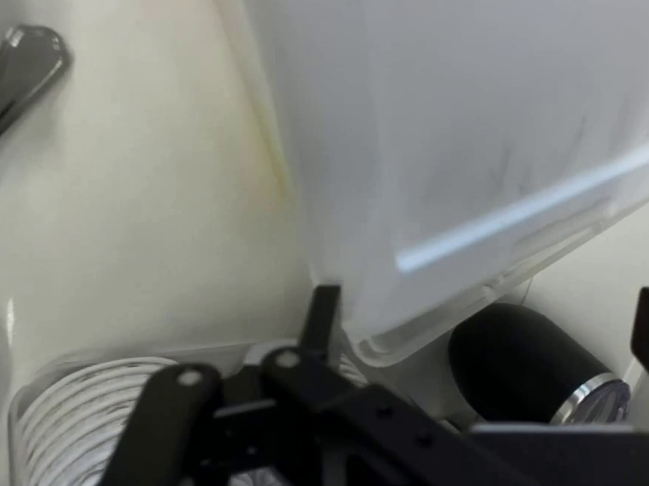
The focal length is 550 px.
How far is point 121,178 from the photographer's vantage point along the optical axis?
0.833 ft

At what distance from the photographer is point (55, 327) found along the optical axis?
27.1 cm

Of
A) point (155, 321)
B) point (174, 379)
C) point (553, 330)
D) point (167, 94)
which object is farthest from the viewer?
point (553, 330)

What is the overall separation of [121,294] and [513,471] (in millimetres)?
241

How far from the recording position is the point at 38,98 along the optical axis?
0.728 feet

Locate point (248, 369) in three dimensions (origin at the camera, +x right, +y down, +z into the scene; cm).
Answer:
(-1.6, 2.8, 12.3)

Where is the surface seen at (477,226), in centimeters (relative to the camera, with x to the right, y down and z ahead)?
(5.6, -0.6, 19.4)

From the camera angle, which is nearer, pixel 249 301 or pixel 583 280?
pixel 249 301

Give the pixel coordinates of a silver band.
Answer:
(583, 394)

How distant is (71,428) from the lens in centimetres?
25.5

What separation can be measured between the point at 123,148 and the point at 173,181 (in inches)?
1.05

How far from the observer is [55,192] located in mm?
245

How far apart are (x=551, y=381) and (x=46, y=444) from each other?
0.949ft

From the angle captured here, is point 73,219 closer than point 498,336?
Yes

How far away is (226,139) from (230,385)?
0.172 metres

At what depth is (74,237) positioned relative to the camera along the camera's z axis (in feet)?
0.842

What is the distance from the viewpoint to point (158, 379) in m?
0.111

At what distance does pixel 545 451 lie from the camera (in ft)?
0.286
